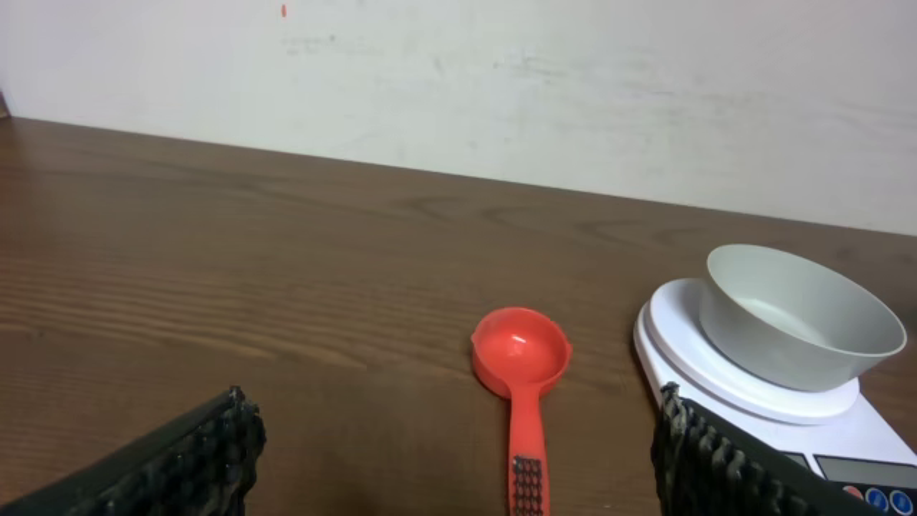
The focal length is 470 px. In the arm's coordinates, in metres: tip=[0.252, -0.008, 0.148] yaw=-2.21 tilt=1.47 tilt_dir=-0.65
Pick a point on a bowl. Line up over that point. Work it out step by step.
Bowl: pixel (820, 308)
Going straight down, the gripper lands: below the picture
Error right in the picture: about 0.281 m
Error up in the picture: about 0.209 m
Picture right, in the arm's axes = (cos(yaw), sin(yaw)) = (cos(-2.21), sin(-2.21)) = (-0.597, -0.803)
Picture up, in the arm's axes = (-sin(yaw), cos(yaw)) = (0.803, -0.597)
Move = error right * picture right + error up * picture up = 0.281 * (-0.597, -0.803) + 0.209 * (0.803, -0.597) = (0.000, -0.350) m
Target = tip + move = (0.252, -0.008) + (0.000, -0.350) = (0.252, -0.358) m
Distance to move = sqrt(0.000^2 + (-0.350)^2) = 0.350 m
Lined up before the move (within 0.02 m)? 0.350 >= 0.02, so no
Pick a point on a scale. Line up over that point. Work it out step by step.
Scale: pixel (826, 429)
Going straight down, the gripper lands: below the picture
Error right in the picture: about 0.250 m
Error up in the picture: about 0.127 m
Picture right, in the arm's axes = (cos(yaw), sin(yaw)) = (cos(-2.21), sin(-2.21)) = (-0.597, -0.803)
Picture up, in the arm's axes = (-sin(yaw), cos(yaw)) = (0.803, -0.597)
Move = error right * picture right + error up * picture up = 0.250 * (-0.597, -0.803) + 0.127 * (0.803, -0.597) = (-0.047, -0.277) m
Target = tip + move = (0.252, -0.008) + (-0.047, -0.277) = (0.205, -0.285) m
Distance to move = sqrt((-0.047)^2 + (-0.277)^2) = 0.281 m
Lined up before the move (within 0.02 m)? 0.281 >= 0.02, so no
